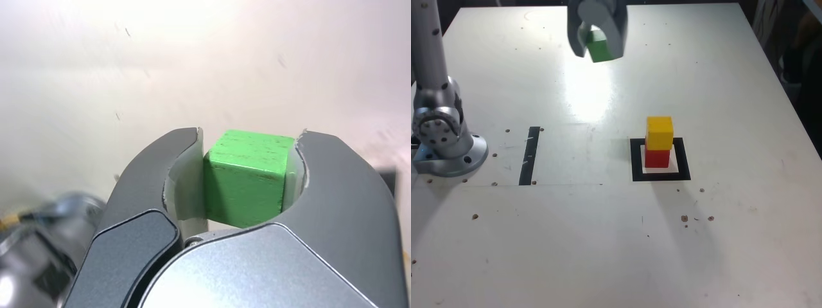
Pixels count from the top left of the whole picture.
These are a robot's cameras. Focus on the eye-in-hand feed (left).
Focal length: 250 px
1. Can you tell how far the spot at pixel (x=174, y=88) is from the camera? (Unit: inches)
10.8 inches
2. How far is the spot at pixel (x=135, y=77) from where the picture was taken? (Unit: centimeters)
27.7 centimeters
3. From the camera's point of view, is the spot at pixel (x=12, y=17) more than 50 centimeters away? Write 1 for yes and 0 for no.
0
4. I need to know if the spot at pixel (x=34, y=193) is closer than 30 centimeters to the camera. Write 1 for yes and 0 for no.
0
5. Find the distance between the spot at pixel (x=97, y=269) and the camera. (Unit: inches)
2.4 inches
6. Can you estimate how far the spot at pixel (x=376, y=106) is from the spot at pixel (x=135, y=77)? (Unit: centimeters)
25.3 centimeters
